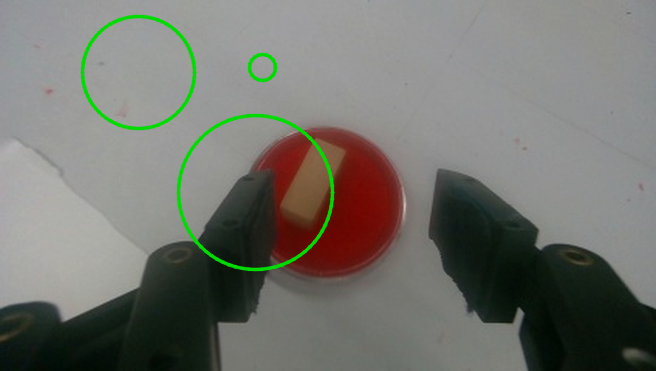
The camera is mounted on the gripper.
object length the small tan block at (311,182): 38 millimeters
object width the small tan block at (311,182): 15 millimeters
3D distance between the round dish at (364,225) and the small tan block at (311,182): 38 millimeters
